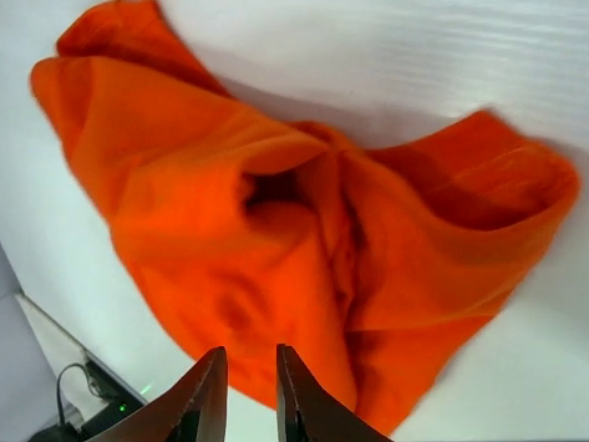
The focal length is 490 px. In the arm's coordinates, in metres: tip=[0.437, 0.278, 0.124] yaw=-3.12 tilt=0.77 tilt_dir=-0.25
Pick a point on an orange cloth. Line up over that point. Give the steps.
Orange cloth: pixel (264, 233)
Where the gripper would land: (385, 249)
Offset right in the picture ≈ -0.023 m
Offset up in the picture ≈ 0.017 m
Picture right, in the arm's axes = (cos(yaw), sin(yaw)) = (cos(-3.12), sin(-3.12)) = (-1.000, -0.022)
Picture up, in the arm's axes = (-sin(yaw), cos(yaw)) = (0.022, -1.000)
Move = offset right × picture right + offset up × picture up = -0.023 × (-1.000, -0.022) + 0.017 × (0.022, -1.000) = (0.023, -0.016) m
Target = tip + move = (0.437, 0.278) + (0.023, -0.016) = (0.460, 0.262) m
Length of the move = √(0.023² + (-0.016)²) = 0.028 m
Lined up to begin with (within 0.02 m)? 0.028 ≥ 0.02, so no
